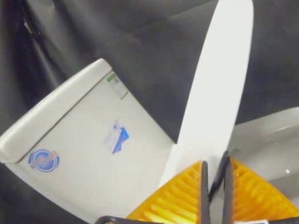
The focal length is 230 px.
Between the spot at pixel (x=95, y=31) and the spot at pixel (x=148, y=119), the nearer to the camera turns out to be the spot at pixel (x=148, y=119).
The camera depth at the spot at pixel (x=60, y=172) is 35.2 cm.
Along the optical axis, the spot at pixel (x=118, y=63) lies beyond the spot at pixel (x=266, y=26) by 29.1 cm.
Seen from the camera, the spot at pixel (x=50, y=44) lies at a depth of 77.5 cm.
The camera is separated from the spot at pixel (x=118, y=49) by 82.0 cm.
A straight line from the spot at pixel (x=148, y=119) to the spot at pixel (x=118, y=49) would be 38.5 cm long.
